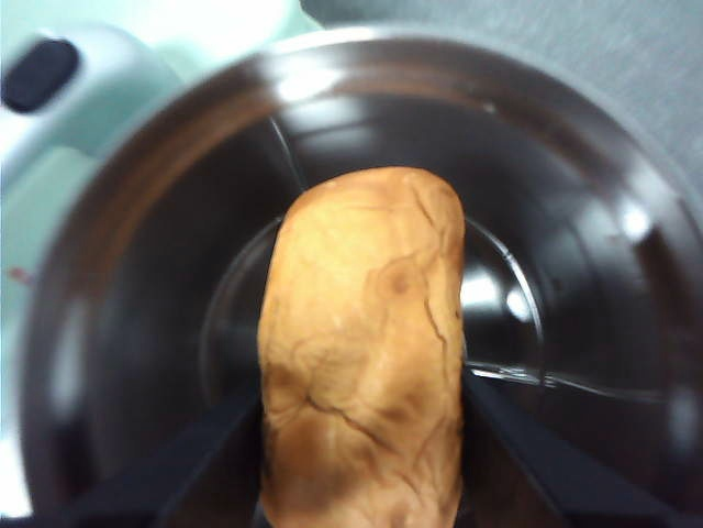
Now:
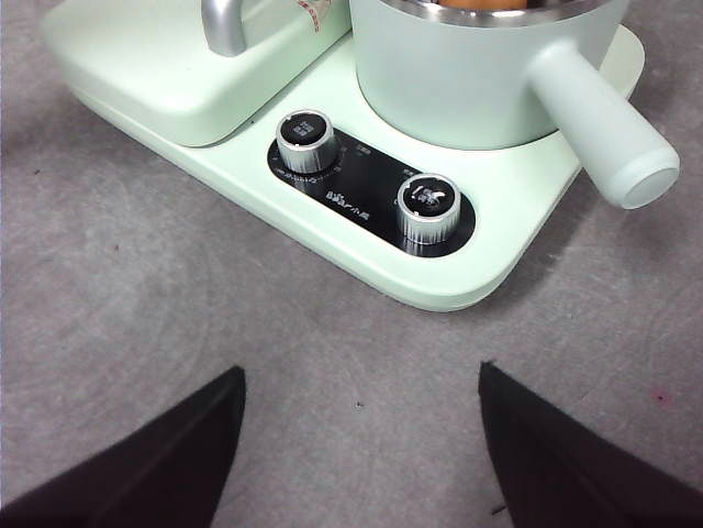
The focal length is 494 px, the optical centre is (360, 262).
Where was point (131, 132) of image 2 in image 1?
out of view
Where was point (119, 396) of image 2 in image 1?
out of view
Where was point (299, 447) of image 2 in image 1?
out of view
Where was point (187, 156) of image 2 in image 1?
out of view
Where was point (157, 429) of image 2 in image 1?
on the gripper
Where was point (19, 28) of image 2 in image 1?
out of view
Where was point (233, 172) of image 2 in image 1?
out of view
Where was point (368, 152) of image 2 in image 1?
out of view
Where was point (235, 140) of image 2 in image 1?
out of view
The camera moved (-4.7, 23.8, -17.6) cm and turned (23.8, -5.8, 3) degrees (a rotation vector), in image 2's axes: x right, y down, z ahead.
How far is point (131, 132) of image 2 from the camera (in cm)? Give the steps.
In image 1: out of view, so can't triangulate
Estimated depth: about 35.0 cm
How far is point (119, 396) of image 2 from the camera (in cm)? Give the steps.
In image 1: out of view, so can't triangulate
Estimated depth: about 29.0 cm
